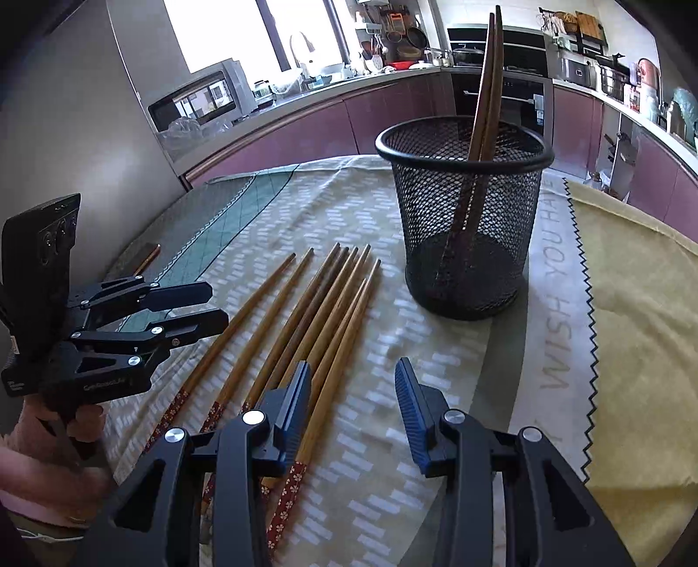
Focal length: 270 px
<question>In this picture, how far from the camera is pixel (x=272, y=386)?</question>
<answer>0.151 m</answer>
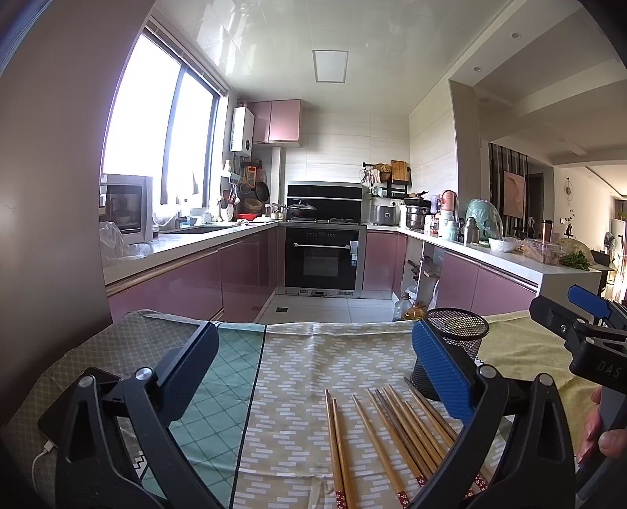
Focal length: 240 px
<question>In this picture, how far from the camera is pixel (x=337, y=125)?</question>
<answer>2.788 m</answer>
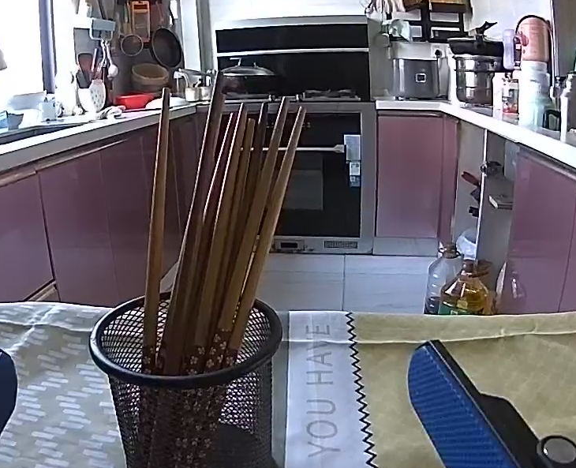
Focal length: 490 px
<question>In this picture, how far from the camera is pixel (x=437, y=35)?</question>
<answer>2.639 m</answer>
